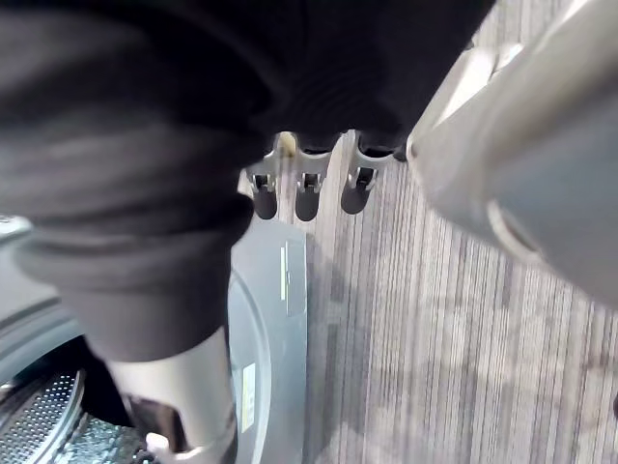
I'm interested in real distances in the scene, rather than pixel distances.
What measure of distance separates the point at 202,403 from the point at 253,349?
37.7 centimetres

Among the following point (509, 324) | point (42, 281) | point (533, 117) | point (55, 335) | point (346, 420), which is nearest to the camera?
point (42, 281)

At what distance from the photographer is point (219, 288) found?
6.6 cm

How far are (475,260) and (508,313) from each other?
10.6 centimetres

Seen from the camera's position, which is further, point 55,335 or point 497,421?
point 497,421

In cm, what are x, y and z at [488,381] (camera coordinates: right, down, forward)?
(33.6, 24.6, 52.2)

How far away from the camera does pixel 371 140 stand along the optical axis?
108 mm

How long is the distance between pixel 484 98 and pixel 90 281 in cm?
15.4

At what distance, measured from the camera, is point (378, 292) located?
0.597 metres

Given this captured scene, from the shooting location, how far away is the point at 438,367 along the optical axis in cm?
55.3

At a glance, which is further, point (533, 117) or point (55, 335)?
point (55, 335)

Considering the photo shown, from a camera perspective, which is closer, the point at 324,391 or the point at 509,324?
the point at 509,324

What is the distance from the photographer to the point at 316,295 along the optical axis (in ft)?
2.125

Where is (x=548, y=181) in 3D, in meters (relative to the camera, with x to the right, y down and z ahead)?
(0.087, -0.022, 0.101)

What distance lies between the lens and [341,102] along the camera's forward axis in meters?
0.075

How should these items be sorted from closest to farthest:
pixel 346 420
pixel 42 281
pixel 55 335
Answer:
pixel 42 281, pixel 55 335, pixel 346 420

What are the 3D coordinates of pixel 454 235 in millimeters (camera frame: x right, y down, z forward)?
(288, -16, 547)

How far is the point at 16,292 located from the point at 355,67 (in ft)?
0.823

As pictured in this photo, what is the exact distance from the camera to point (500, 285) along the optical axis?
20.45 inches

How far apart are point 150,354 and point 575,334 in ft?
2.146

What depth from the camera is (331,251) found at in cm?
63.7

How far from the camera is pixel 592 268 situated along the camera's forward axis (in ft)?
0.357

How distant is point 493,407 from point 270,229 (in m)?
0.505
